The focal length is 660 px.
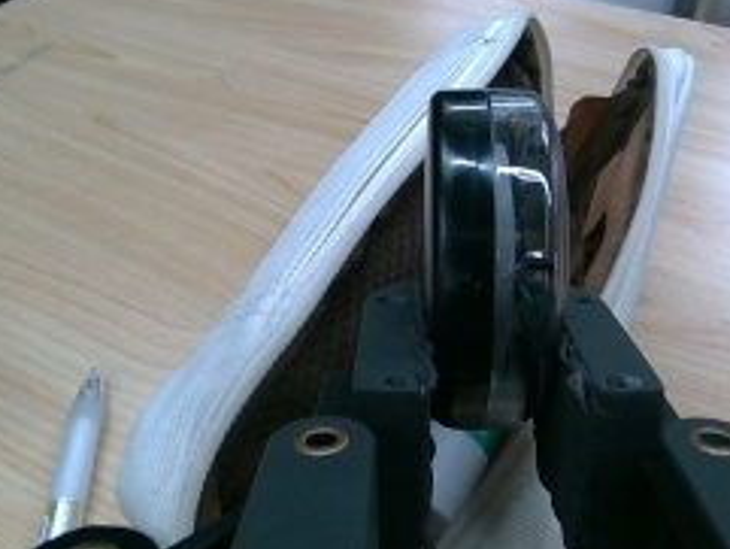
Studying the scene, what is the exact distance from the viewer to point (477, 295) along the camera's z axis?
8.5 cm

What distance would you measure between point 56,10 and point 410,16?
0.798 ft

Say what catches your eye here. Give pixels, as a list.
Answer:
- silver band (498, 256)
- pencil case (304, 332)

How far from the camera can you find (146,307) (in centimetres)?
28.2

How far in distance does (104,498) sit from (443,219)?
0.188 meters

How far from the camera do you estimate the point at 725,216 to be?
0.289 metres

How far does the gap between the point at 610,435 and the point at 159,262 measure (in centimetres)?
25.6

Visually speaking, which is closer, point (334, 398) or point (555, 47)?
point (334, 398)

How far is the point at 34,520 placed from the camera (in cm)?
22.2

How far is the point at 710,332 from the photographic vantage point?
0.246 metres

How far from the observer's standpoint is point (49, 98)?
0.399 m

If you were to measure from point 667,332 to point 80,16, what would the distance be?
0.427m

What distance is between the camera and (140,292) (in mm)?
287

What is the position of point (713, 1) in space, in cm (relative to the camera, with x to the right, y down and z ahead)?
(80.3, -62.9, 146.2)

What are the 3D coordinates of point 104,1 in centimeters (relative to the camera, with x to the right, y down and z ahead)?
(-17.9, -18.9, 48.0)

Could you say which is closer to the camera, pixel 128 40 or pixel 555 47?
pixel 555 47

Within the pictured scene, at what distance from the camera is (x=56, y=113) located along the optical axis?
0.387 meters

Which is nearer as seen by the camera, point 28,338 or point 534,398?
point 534,398
